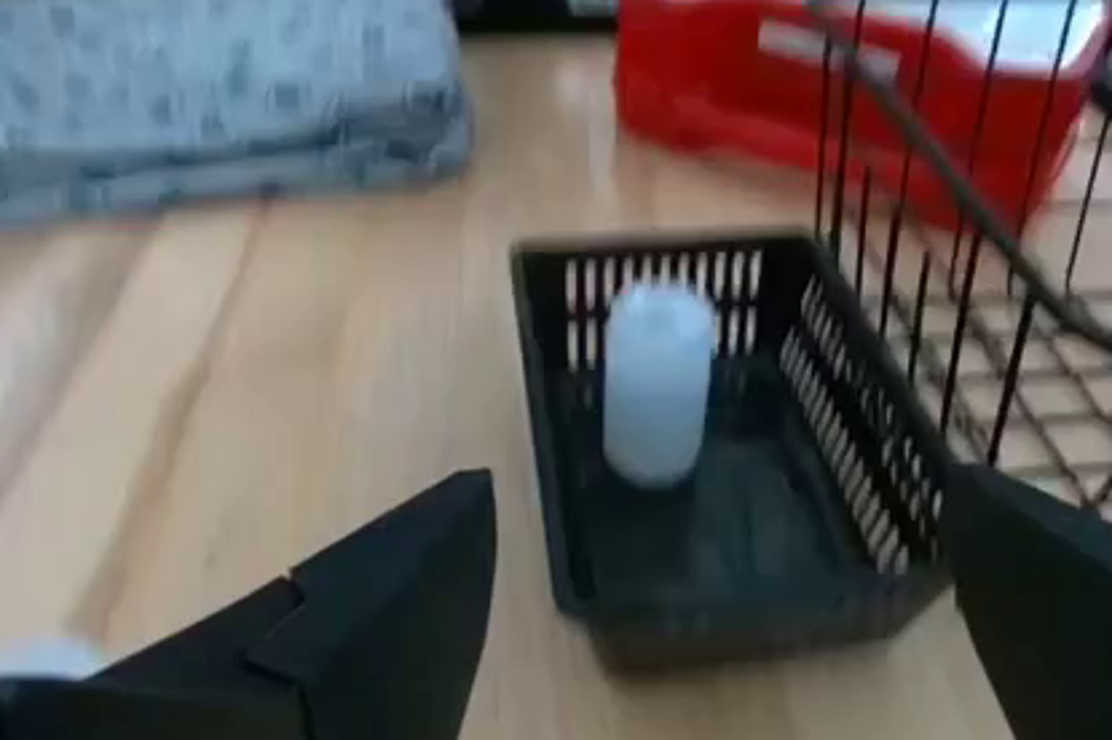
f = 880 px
Prompt: Can you estimate how wide the basket at pixel (x=765, y=561) actually is? Tell me briefly.
Response: Looks like 11 centimetres.

Prompt: Is the width of the small white round plastic vial above 6 centimetres?
Response: nope

Prompt: Let me know the length of the small white round plastic vial. Tell me briefly.
Response: Around 7 centimetres, longest side.

Prompt: What's the range from the camera to the basket at pixel (x=765, y=561)? Tell me briefly.
Response: Roughly 27 centimetres from the viewpoint.

